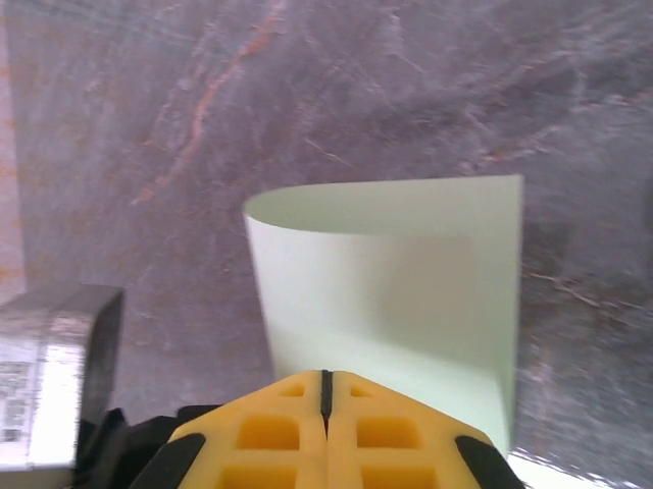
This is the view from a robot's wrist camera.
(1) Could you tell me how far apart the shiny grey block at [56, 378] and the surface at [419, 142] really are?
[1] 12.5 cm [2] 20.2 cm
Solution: [1] 12.5 cm
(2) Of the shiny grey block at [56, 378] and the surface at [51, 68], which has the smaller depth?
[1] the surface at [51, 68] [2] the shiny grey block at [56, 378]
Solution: [2] the shiny grey block at [56, 378]
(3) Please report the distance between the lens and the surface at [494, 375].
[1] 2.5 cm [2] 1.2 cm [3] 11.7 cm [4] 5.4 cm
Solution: [3] 11.7 cm
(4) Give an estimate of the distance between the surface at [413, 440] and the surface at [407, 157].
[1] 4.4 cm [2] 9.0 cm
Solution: [2] 9.0 cm
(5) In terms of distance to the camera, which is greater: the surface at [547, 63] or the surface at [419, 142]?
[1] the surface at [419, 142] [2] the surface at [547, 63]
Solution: [1] the surface at [419, 142]
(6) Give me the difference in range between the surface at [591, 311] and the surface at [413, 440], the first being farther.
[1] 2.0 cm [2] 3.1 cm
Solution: [2] 3.1 cm
